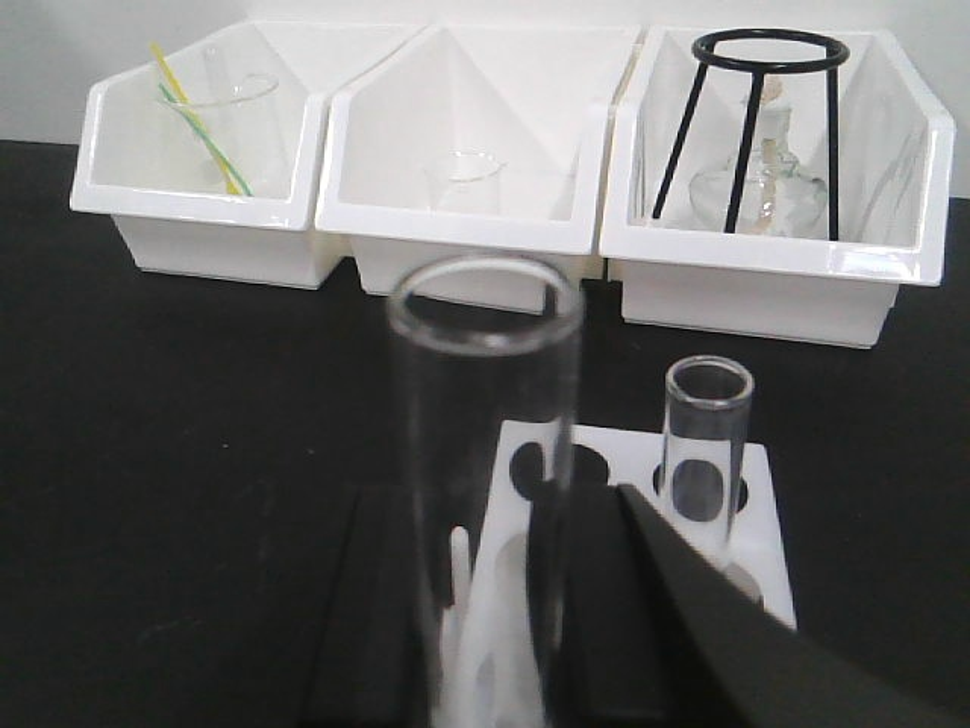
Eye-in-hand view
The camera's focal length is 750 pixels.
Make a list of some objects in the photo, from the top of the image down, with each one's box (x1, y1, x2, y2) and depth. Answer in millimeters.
1. white plastic bin: [71, 21, 418, 288], 477 mm
2. white plastic bin: [315, 26, 640, 294], 565 mm
3. white plastic bin: [600, 27, 953, 347], 403 mm
4. clear glass beaker: [388, 256, 584, 728], 80 mm
5. clear glass beaker: [659, 355, 755, 569], 156 mm

